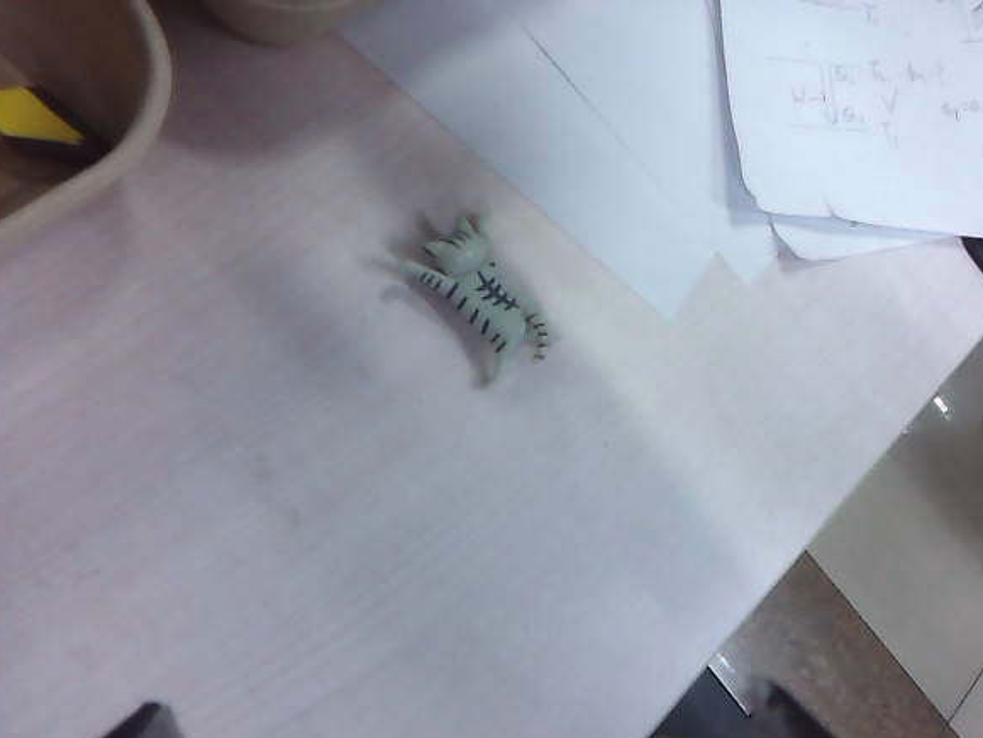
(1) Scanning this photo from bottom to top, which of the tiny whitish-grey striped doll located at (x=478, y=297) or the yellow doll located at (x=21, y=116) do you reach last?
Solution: the yellow doll
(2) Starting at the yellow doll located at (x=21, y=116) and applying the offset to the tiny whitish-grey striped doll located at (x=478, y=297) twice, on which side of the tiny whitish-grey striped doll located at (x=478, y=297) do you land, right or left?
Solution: right
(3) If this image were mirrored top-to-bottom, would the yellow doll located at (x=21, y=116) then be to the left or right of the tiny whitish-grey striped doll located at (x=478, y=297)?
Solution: left
